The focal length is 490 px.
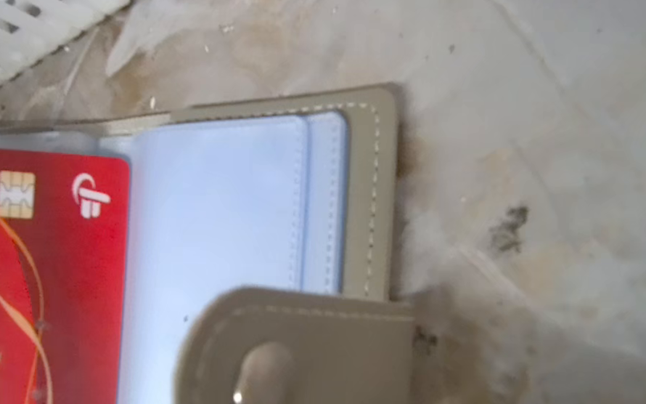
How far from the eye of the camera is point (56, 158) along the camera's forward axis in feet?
0.410

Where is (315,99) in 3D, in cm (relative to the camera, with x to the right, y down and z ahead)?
(-0.2, -2.1, 11.3)

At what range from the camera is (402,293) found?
0.099 meters

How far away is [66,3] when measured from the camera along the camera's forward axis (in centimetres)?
13.4

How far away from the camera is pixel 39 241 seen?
0.122 m

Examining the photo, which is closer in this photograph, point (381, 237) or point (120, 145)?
point (381, 237)

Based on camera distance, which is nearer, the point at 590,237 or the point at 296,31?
the point at 590,237

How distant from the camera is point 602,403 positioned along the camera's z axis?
0.269 feet

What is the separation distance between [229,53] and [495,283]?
82 millimetres

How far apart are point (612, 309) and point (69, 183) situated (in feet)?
0.405

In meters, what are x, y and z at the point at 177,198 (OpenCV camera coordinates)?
(-0.035, 0.000, 0.116)

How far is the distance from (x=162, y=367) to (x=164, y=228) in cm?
3.1

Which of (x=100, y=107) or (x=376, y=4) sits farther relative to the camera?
(x=100, y=107)

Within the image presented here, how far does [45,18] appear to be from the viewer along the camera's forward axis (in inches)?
5.37

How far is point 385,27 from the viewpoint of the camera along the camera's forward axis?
110 mm

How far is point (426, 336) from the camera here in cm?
9.6

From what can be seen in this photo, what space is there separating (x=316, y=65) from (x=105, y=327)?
0.079 m

